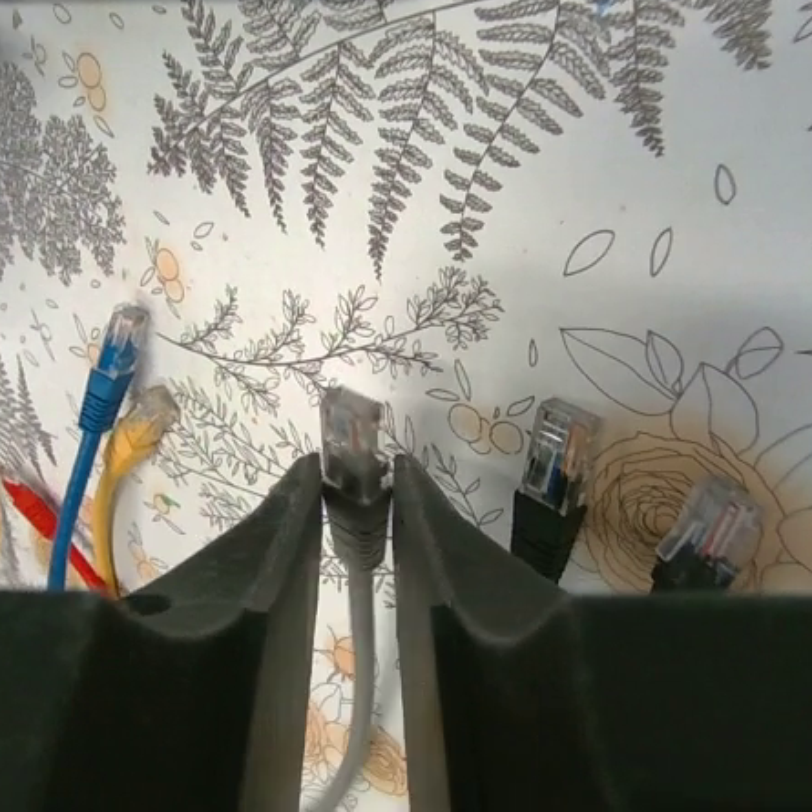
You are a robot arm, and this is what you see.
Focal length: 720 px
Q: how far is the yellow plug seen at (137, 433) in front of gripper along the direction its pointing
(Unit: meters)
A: 0.063 meters ahead.
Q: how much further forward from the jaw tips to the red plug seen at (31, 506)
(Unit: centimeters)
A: The red plug seen at (31, 506): 8.0 centimeters.
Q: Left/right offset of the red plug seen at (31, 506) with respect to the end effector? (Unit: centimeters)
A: 14.7 centimeters to the left, more or less.
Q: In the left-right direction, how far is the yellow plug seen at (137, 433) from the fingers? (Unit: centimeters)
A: 7.6 centimeters to the left to line up with the yellow plug seen at (137, 433).
